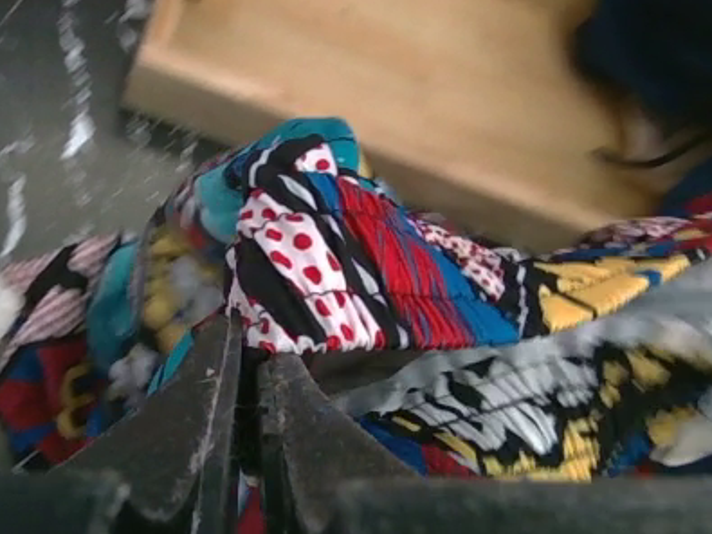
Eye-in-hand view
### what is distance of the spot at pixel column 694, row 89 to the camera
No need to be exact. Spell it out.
sixty centimetres

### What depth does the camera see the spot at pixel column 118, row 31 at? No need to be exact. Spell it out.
forty-nine centimetres

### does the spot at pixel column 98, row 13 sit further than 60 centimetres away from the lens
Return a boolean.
false

